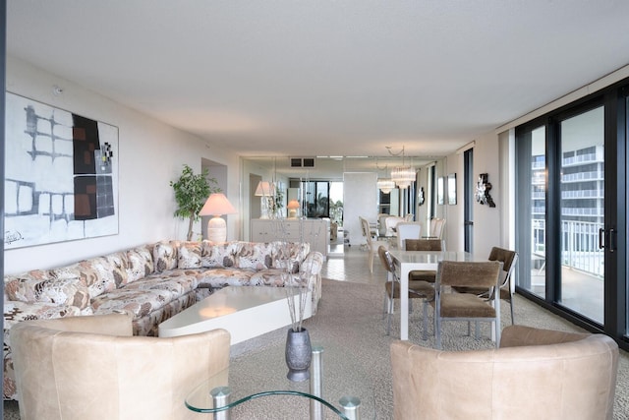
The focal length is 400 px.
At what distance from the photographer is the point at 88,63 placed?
3.33m

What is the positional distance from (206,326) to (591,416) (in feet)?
8.21

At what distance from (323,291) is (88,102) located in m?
3.68

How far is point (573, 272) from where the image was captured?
4.42 meters

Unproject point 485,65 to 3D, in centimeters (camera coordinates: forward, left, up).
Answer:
(333, -141, 119)

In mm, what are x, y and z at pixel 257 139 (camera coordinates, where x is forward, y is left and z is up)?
(7172, 1025, 1261)

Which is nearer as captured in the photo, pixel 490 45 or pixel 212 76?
pixel 490 45

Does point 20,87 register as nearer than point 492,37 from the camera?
No

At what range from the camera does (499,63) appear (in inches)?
129

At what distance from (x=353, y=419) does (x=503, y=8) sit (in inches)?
91.5

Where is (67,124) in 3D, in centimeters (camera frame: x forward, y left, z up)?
(379, 233, 81)

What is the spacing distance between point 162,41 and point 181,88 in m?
1.19

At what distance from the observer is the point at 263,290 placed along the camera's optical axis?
13.8 ft

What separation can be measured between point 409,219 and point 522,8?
745 cm

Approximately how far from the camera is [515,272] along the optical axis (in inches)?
229

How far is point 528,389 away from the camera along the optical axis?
4.25 feet

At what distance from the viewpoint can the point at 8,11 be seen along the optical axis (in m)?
2.38

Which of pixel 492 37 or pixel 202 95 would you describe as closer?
pixel 492 37

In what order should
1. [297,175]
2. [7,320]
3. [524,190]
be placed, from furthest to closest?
[297,175] → [524,190] → [7,320]

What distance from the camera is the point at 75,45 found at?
9.63 ft

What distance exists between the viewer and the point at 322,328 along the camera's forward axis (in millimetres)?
3977

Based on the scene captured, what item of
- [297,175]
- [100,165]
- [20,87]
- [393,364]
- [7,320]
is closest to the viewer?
[393,364]

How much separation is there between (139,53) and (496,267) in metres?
3.17
